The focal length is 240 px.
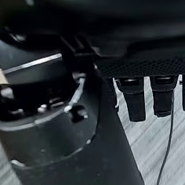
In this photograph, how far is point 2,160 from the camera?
0.574 metres

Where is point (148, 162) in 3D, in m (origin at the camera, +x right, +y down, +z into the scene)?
(0.127, 0.161, 0.521)

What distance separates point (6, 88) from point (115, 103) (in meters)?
0.033

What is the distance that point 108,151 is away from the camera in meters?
0.073

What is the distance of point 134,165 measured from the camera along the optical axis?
3.35 inches

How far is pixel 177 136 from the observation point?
1.763 feet

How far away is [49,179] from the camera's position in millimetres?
71

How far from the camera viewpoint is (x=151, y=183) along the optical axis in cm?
50.0

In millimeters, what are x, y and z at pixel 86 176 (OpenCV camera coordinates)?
(-2, 26, 72)

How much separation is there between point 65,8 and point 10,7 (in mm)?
11

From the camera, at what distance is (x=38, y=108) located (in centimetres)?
6.8

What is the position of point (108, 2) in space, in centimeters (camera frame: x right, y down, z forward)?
(0.4, -1.7, 5.1)

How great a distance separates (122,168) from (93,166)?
0.012m

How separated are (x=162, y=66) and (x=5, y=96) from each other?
0.147ft

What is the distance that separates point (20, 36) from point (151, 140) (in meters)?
0.519

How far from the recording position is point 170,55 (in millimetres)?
64

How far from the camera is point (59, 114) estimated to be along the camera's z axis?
6.5 centimetres
